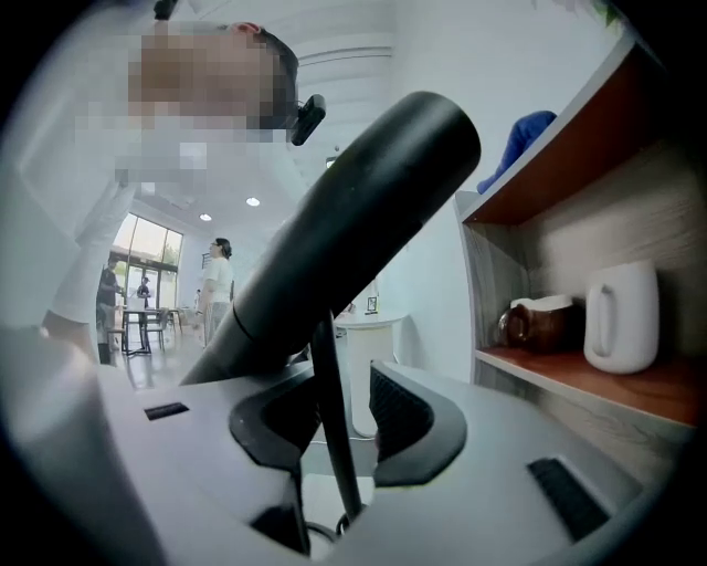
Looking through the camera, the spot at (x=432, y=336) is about 814 millimeters away.
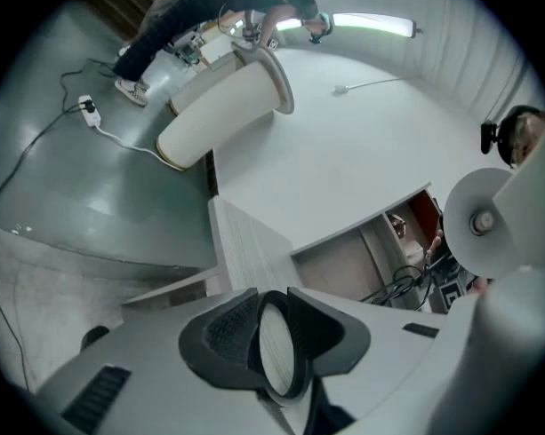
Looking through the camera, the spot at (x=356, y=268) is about 453 millimeters away.
